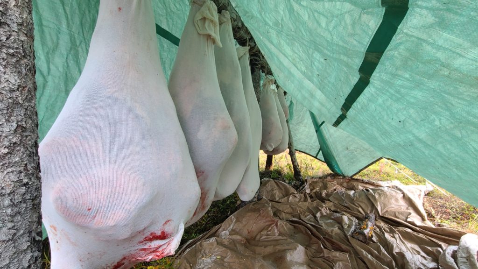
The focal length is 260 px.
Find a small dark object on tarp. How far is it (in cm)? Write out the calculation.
Location: (365, 229)
Edges: (359, 240), (373, 213)
Apparent size = √((373 − 359)² + (240 − 213)²) = 30 px
Physical size ≈ 17.0 cm
Distance from the camera = focal length × physical size / apparent size = 260 × 17.0 / 30 = 147.3 cm
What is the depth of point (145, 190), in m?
0.512
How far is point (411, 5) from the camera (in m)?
0.644
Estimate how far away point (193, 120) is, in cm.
65.9
